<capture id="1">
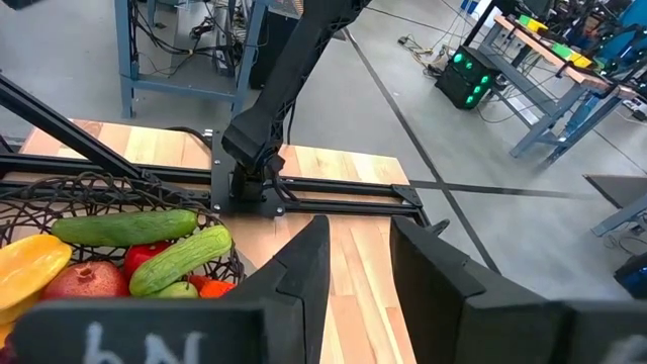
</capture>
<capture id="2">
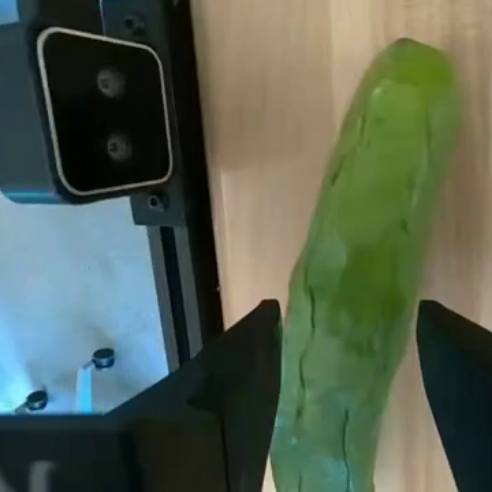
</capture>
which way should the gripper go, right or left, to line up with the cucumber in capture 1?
Left

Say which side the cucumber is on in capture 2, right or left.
Right

